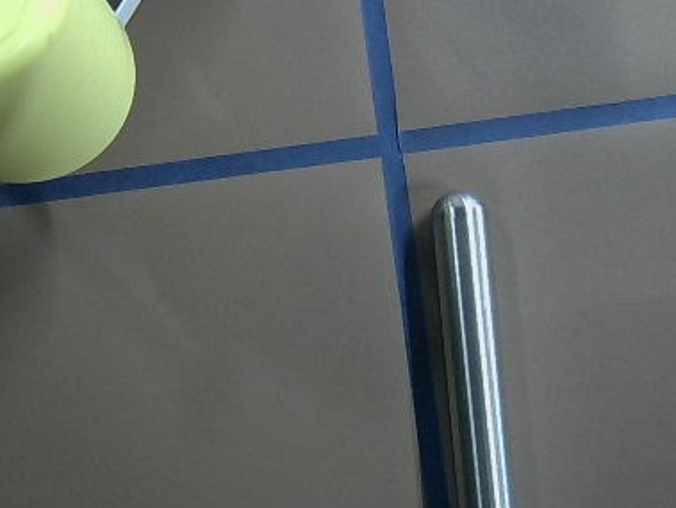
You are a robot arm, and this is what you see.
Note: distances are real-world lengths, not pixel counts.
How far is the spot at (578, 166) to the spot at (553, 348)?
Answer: around 7.9 cm
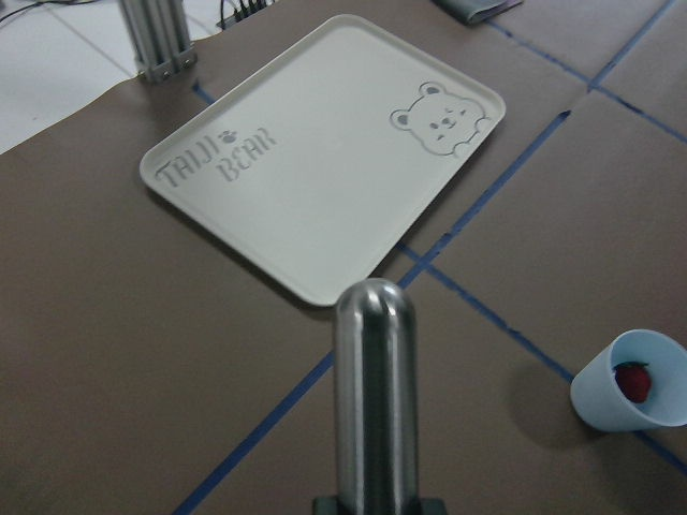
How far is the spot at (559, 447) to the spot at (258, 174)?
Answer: around 39.3 cm
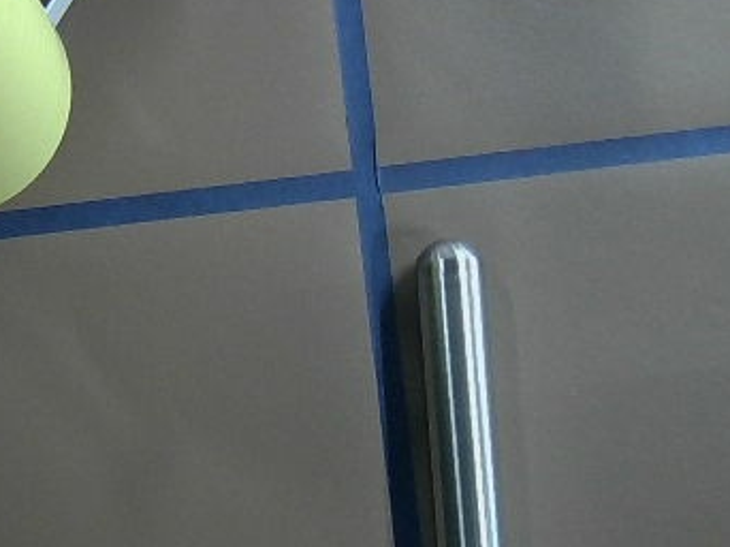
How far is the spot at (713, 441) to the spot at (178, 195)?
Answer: around 21.2 cm
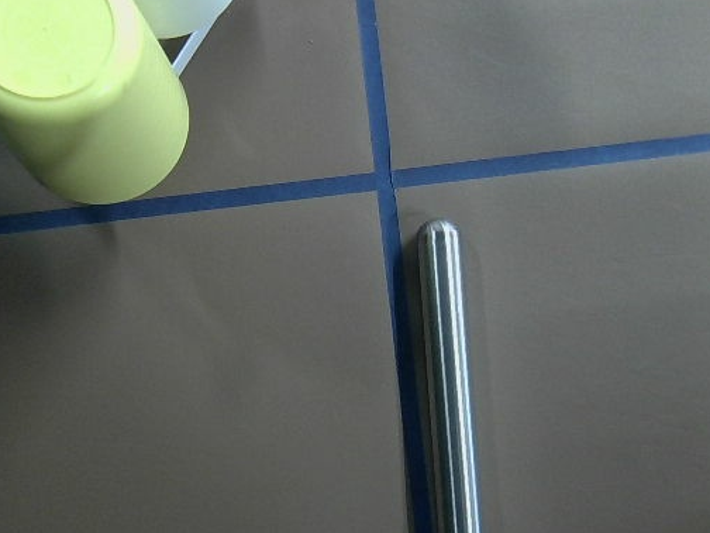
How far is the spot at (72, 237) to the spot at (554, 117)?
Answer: around 26.8 cm
